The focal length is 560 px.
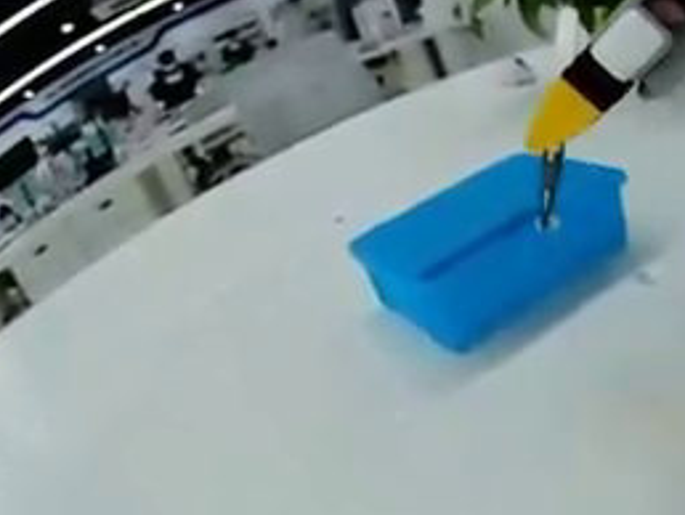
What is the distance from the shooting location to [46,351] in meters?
0.727

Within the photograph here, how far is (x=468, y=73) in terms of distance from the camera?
1170 millimetres

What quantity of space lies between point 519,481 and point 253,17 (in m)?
5.470

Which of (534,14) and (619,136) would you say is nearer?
(619,136)

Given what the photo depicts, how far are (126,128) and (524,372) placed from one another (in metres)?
5.580

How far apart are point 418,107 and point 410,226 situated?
66.4cm

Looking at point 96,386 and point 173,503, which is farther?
point 96,386

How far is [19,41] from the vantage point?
15.353 feet

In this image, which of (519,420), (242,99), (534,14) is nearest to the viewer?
(519,420)

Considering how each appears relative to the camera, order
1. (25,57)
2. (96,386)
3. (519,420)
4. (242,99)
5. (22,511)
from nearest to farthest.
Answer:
(519,420) < (22,511) < (96,386) < (242,99) < (25,57)

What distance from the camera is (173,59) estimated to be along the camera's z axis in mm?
5086

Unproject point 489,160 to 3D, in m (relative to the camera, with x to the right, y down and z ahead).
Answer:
(0.159, -0.111, 0.602)

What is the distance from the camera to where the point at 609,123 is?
58.3 cm

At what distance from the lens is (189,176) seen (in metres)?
4.708

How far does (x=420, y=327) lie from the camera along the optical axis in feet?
1.175

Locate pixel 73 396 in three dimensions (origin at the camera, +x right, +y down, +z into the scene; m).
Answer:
(-0.293, 0.133, 0.536)

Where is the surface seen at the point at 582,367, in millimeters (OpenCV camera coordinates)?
(125, 56, 270)

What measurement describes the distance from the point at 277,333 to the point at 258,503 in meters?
0.179

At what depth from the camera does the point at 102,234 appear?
8.346 ft

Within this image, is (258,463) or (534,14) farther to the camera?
(534,14)

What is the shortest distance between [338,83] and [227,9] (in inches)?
151.75

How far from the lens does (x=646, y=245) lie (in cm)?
34.2

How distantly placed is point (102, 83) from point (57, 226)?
3166 millimetres
